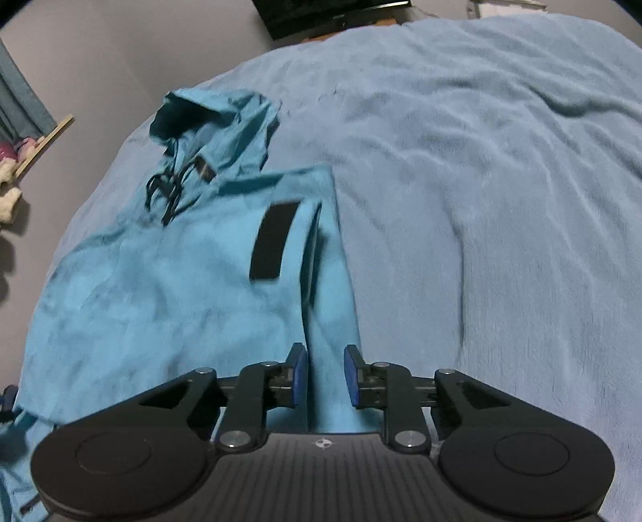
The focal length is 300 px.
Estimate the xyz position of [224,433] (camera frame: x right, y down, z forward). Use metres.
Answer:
(-0.022, 0.034, 0.059)

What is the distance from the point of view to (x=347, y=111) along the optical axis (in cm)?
35.4

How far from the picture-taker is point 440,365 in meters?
0.157

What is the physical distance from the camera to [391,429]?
0.060 meters

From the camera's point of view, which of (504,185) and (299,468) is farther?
(504,185)

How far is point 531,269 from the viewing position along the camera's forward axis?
151 mm

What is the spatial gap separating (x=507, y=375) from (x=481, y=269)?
0.213 ft

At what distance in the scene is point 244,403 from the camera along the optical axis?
0.238 ft

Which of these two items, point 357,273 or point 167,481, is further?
point 357,273

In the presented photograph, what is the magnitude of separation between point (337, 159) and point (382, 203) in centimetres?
9.7

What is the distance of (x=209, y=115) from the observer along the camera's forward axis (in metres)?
0.434

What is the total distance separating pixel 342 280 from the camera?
204 millimetres

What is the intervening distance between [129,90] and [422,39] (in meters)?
2.214

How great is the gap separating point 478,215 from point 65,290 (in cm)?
60.5

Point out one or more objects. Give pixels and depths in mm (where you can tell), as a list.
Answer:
- dark screen (329, 14)
- black strap (273, 240): 200 mm
- bed cover (501, 200): 170 mm
- jacket (160, 289)

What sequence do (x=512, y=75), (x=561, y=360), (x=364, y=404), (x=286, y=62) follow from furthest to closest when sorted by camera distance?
(x=286, y=62), (x=512, y=75), (x=561, y=360), (x=364, y=404)

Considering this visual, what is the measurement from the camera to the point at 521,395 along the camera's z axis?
0.432 feet

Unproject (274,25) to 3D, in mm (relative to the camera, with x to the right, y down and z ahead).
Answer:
(-248, -1384, 1163)
